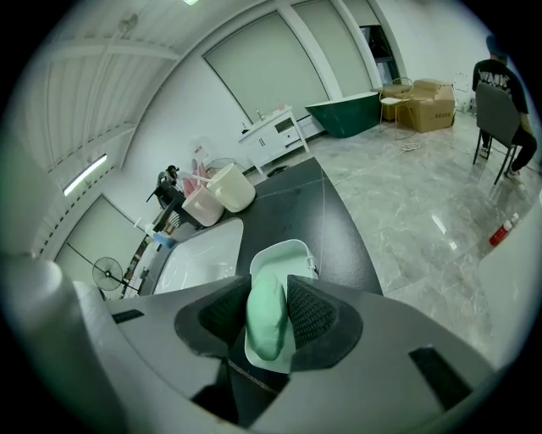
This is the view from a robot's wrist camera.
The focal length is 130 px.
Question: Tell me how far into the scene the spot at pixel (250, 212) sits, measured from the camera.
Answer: 28.2 cm

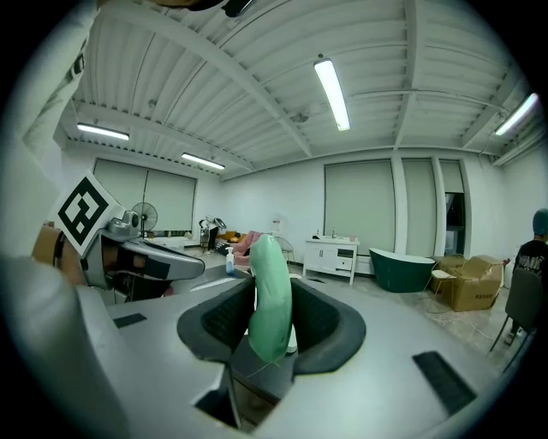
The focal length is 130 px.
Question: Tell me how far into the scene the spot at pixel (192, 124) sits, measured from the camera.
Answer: 193.0 cm

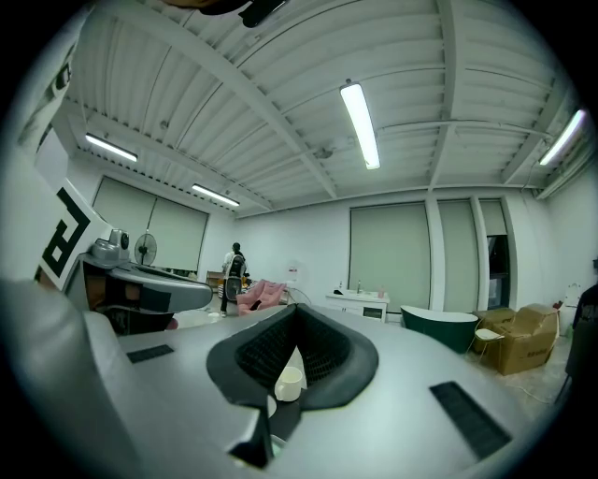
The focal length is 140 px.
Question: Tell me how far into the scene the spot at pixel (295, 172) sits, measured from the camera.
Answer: 251.3 cm

